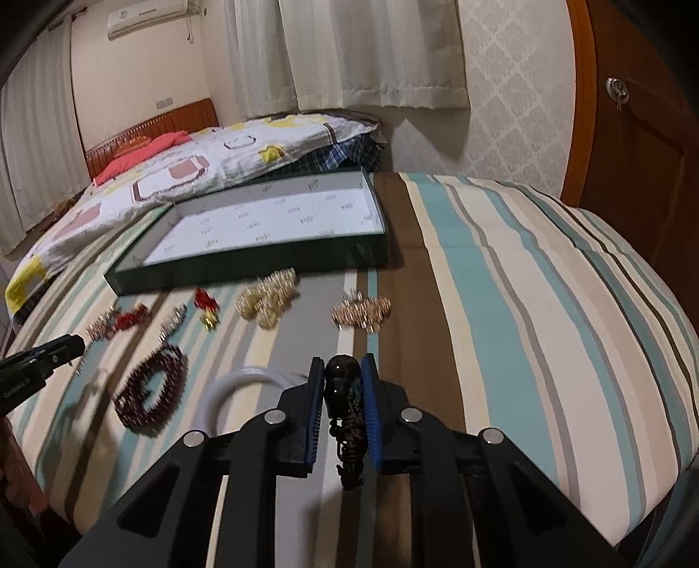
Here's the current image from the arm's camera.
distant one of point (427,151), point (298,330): point (427,151)
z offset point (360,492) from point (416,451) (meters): 0.045
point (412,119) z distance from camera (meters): 0.779
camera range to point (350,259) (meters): 0.235
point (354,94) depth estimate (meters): 0.765
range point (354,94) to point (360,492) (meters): 1.070
